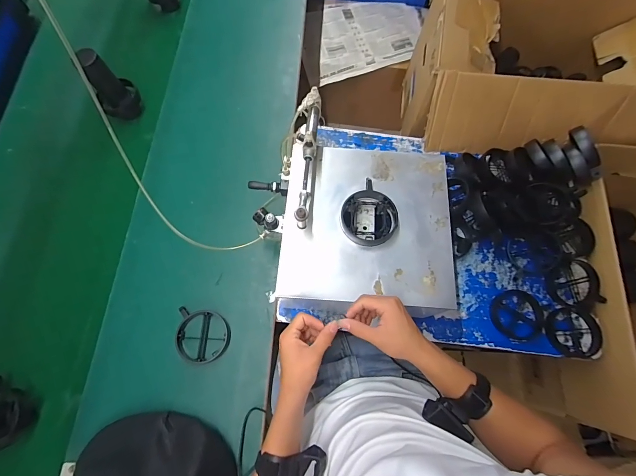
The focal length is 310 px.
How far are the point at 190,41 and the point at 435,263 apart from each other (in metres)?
0.909

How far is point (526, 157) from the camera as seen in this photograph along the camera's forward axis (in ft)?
2.341

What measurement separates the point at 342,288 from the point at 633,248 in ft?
3.838

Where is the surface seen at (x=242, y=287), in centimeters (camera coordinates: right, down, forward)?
(-16.3, 10.5, 67.4)

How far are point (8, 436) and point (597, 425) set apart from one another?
3.760 ft

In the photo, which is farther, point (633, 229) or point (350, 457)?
point (633, 229)

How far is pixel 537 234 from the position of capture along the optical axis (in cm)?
69.6

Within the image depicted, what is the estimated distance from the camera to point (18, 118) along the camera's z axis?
0.831m

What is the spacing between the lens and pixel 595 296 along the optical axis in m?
0.684

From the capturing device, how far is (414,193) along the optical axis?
0.592m

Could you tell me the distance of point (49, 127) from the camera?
0.816 metres

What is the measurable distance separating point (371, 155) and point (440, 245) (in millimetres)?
214

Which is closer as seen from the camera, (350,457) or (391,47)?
(350,457)

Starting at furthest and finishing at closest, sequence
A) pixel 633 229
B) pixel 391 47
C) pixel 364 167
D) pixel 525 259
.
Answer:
1. pixel 391 47
2. pixel 633 229
3. pixel 525 259
4. pixel 364 167

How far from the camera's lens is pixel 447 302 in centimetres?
52.7

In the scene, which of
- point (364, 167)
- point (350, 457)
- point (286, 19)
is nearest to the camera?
point (350, 457)

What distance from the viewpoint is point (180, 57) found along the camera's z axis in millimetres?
879

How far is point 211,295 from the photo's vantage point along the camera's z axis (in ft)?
2.170

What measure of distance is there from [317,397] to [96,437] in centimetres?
38.9

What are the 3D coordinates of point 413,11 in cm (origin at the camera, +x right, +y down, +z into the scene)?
(43.0, -102.0, 141.1)

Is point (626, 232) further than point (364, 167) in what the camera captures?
Yes

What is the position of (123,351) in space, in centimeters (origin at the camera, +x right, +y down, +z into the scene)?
(-38.1, 22.2, 61.3)

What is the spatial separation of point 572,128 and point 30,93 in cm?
138.1
